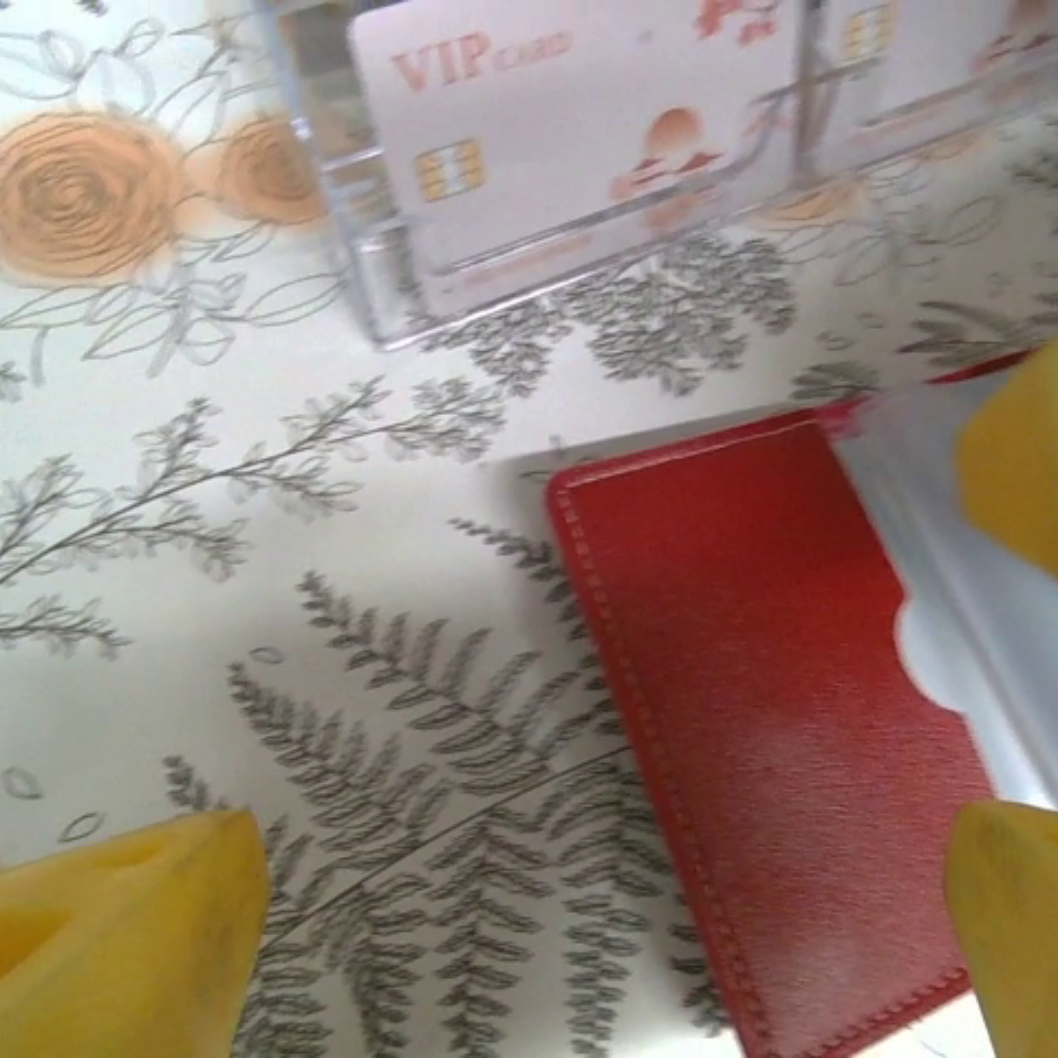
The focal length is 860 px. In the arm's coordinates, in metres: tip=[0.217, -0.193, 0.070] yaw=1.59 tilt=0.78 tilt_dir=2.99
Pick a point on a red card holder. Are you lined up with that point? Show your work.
Red card holder: pixel (739, 585)
Spot straight below the gripper: (554, 830)
Gap right in the image ≈ 0.032 m
Gap up in the image ≈ 0.041 m
Image right, in the arm's axes = (cos(yaw), sin(yaw)) = (cos(1.59), sin(1.59)) = (-0.019, 1.000)
Image up, in the arm's axes = (-sin(yaw), cos(yaw)) = (-1.000, -0.019)
Move = gap right × image right + gap up × image up = 0.032 × (-0.019, 1.000) + 0.041 × (-1.000, -0.019) = (-0.042, 0.031) m
Goal = tip + move = (0.217, -0.193) + (-0.042, 0.031) = (0.175, -0.162) m
Distance to move = √((-0.042)² + 0.031²) = 0.052 m
Lined up (within 0.02 m)? 0.052 ≥ 0.02, so no
